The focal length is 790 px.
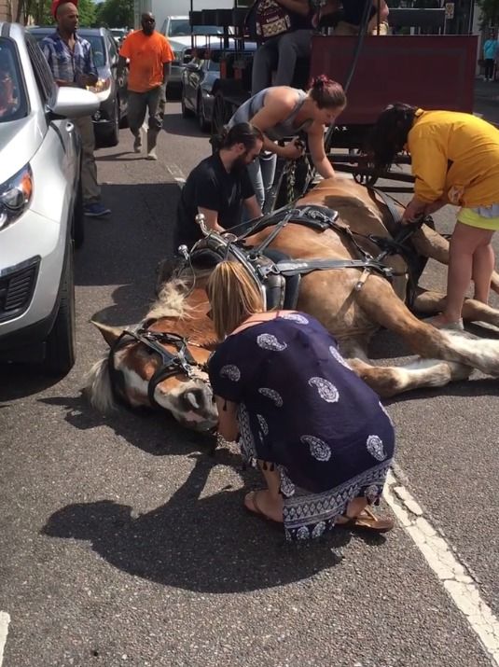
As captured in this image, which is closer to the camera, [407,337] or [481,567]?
[481,567]

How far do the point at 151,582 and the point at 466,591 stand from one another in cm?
117

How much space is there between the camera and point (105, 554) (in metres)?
3.14

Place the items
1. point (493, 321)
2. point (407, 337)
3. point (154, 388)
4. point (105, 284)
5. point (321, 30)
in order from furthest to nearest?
point (321, 30) > point (105, 284) > point (493, 321) > point (407, 337) > point (154, 388)

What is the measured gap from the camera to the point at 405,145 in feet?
16.6

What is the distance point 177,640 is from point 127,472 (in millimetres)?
1147

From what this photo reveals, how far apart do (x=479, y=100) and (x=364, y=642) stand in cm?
2507

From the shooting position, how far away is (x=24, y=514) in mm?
3391

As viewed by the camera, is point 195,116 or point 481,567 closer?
point 481,567

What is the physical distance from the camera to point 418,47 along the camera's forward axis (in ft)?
21.8

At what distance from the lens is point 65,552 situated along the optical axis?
3146mm

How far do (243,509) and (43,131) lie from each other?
2.73 metres

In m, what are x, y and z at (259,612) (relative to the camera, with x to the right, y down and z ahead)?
(0.04, 0.99, 2.83)

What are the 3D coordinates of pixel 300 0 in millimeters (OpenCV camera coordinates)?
(483, -3136, 7484)

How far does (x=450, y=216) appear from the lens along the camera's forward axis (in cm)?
912

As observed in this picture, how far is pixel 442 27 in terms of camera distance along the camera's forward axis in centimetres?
813

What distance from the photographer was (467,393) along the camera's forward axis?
4.58m

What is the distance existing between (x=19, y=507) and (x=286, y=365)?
1.40 metres

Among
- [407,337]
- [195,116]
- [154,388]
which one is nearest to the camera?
[154,388]

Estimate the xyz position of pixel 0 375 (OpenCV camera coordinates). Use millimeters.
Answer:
(-1485, 250, 4738)

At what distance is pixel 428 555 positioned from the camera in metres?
3.14

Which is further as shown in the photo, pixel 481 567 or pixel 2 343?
pixel 2 343

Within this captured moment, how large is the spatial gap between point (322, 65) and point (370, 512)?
4373 mm
